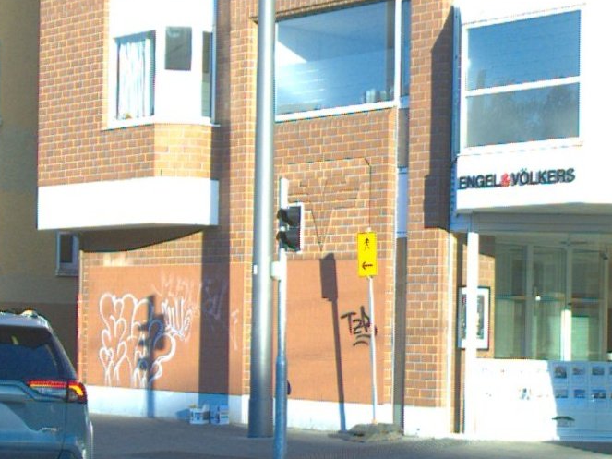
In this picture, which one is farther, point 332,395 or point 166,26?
point 166,26

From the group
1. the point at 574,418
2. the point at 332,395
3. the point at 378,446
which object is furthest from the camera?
the point at 332,395

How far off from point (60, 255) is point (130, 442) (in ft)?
51.6

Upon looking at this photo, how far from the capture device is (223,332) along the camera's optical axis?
84.3 ft

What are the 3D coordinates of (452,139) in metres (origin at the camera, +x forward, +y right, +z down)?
(22.39, 2.20, -1.28)

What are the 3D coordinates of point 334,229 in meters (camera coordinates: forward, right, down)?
(23.92, 0.46, 0.00)

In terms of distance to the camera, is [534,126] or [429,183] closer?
[534,126]

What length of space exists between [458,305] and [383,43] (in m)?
6.70

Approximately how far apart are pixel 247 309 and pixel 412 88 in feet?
16.2

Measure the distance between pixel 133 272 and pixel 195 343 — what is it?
2155 millimetres

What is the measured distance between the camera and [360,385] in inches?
914

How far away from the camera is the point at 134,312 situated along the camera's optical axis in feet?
90.3

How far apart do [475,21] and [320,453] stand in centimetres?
626

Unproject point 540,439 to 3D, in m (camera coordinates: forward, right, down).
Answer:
(21.30, 3.39, 2.88)

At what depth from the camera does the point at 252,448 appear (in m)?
20.9

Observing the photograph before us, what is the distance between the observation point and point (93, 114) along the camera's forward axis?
26929 millimetres

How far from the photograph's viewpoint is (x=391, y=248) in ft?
75.5

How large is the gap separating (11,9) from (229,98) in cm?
1236

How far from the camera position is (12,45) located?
36458mm

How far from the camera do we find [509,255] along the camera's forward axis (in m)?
28.3

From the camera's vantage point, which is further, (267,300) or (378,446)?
(267,300)

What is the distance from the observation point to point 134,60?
2678 centimetres

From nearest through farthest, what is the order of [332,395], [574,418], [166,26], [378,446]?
[378,446], [574,418], [332,395], [166,26]
